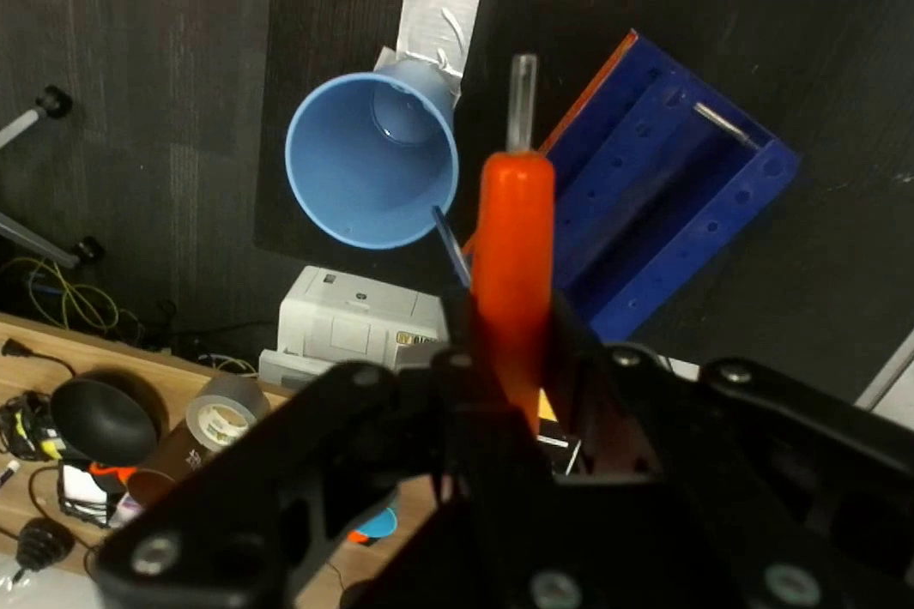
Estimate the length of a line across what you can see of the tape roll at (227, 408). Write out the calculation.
Real size ≈ 12.5 cm
Opposite edges: (193, 435), (256, 382)
Size in the image = √((256 − 193)² + (435 − 382)²) = 82 px
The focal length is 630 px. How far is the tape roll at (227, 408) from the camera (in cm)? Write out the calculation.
Distance from the camera = focal length × real size / size in the image = 630 × 12.5 / 82 = 96.0 cm
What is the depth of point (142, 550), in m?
0.084
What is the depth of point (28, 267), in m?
1.813
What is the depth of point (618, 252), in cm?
43.8
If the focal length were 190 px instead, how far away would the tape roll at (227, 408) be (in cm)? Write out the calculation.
Distance from the camera = focal length × real size / size in the image = 190 × 12.5 / 82 = 29.0 cm
